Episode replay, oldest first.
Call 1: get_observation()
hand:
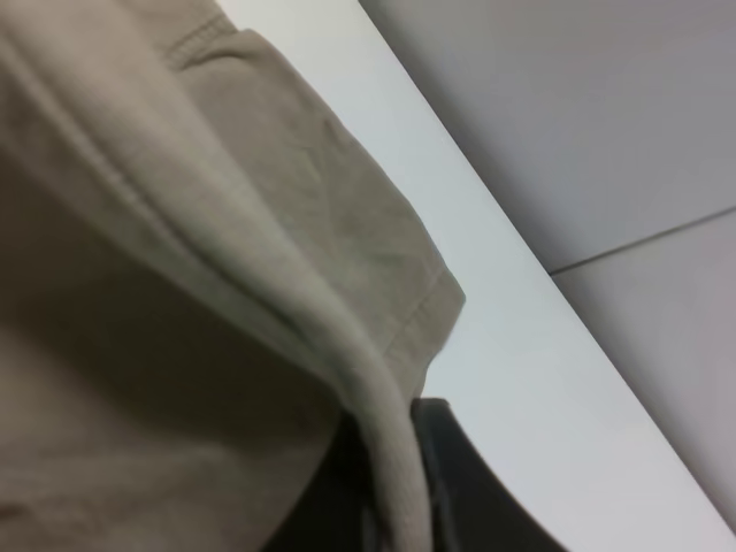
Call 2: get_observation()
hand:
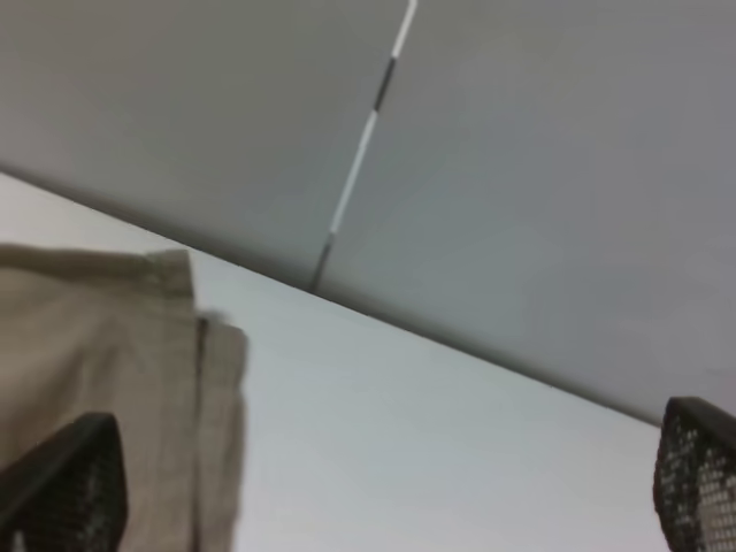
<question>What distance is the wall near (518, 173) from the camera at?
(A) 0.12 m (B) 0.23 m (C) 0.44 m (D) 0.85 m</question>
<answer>(C) 0.44 m</answer>
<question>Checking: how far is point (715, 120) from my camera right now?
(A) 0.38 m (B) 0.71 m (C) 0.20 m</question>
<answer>(A) 0.38 m</answer>
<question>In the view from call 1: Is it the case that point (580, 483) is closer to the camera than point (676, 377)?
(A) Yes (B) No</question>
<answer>(A) Yes</answer>
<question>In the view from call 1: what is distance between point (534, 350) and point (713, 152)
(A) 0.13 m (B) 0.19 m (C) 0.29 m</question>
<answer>(A) 0.13 m</answer>
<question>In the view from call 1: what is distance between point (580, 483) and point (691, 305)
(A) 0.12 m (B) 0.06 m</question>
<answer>(A) 0.12 m</answer>
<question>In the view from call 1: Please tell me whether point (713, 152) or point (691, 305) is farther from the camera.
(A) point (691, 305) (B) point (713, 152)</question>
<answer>(A) point (691, 305)</answer>
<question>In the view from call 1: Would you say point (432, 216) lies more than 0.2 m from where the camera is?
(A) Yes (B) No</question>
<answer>(A) Yes</answer>
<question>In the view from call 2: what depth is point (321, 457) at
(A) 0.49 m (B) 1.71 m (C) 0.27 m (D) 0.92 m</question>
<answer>(A) 0.49 m</answer>
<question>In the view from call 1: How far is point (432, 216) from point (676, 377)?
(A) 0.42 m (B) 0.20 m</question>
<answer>(B) 0.20 m</answer>
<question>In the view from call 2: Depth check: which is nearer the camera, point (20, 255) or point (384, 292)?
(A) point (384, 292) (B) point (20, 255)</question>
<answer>(B) point (20, 255)</answer>
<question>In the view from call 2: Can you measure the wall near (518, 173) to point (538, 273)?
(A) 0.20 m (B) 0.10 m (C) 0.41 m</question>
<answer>(B) 0.10 m</answer>
